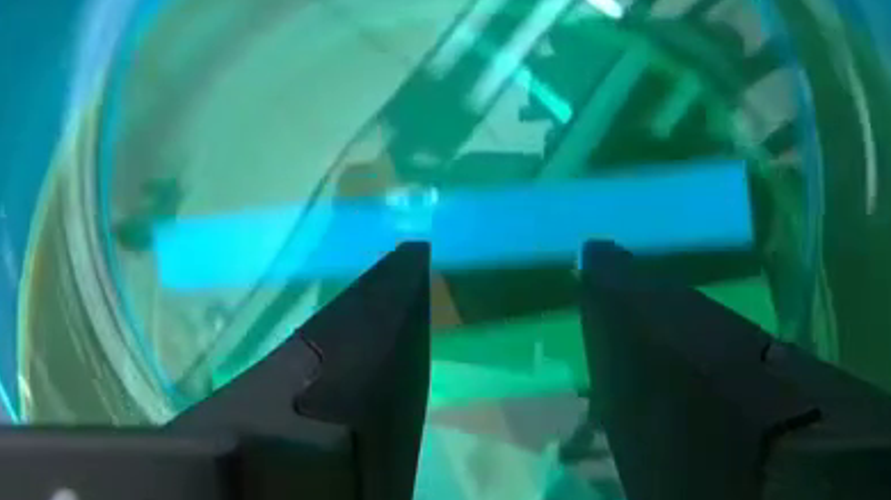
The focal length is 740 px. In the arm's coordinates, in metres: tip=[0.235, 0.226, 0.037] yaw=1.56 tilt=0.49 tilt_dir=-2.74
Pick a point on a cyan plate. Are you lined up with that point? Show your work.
Cyan plate: pixel (478, 151)
Where the gripper would land: (512, 283)
Offset right in the picture ~ -0.005 m
Offset up in the picture ~ 0.021 m
Picture right, in the arm's axes = (cos(yaw), sin(yaw)) = (cos(1.56), sin(1.56)) = (0.011, 1.000)
Picture up, in the arm's axes = (-sin(yaw), cos(yaw)) = (-1.000, 0.011)
Move = offset right * picture right + offset up * picture up = -0.005 * (0.011, 1.000) + 0.021 * (-1.000, 0.011) = (-0.021, -0.005) m
Target = tip + move = (0.235, 0.226) + (-0.021, -0.005) = (0.214, 0.221) m
Length of the move = sqrt((-0.021)**2 + (-0.005)**2) = 0.022 m
Lined up (within 0.02 m)? 0.022 >= 0.02, so no
